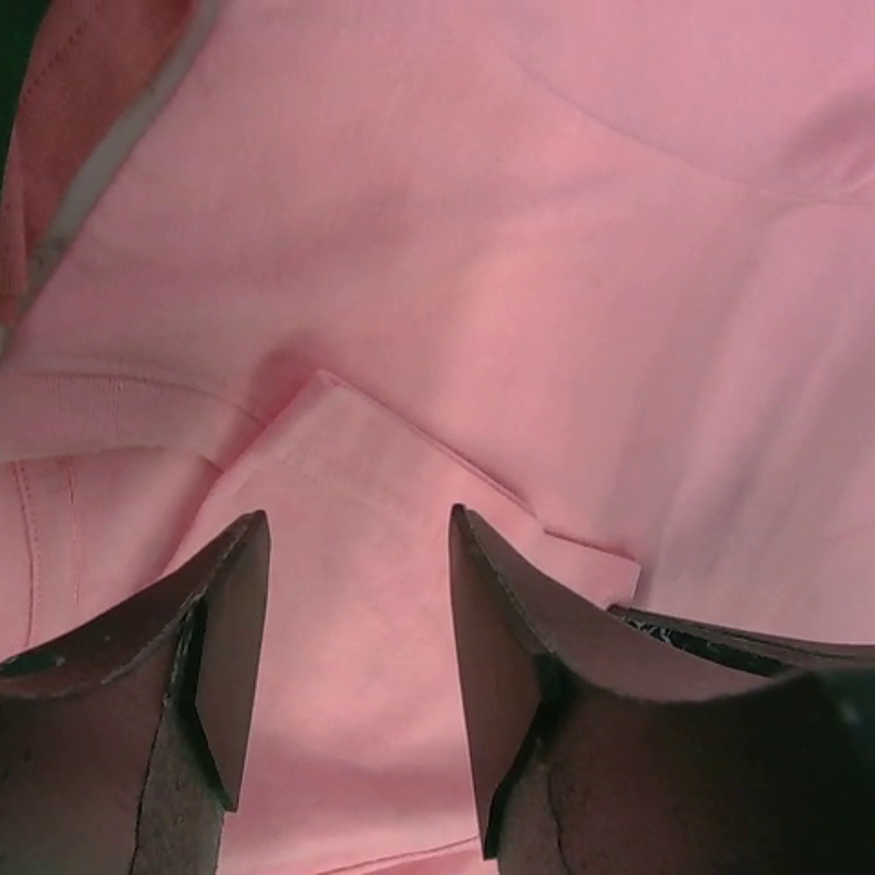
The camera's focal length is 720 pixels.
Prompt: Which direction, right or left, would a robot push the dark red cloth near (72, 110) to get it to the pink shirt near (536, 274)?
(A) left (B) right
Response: B

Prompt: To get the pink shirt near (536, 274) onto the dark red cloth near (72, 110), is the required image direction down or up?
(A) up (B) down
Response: A

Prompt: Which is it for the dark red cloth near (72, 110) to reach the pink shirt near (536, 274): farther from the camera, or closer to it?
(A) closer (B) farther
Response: B

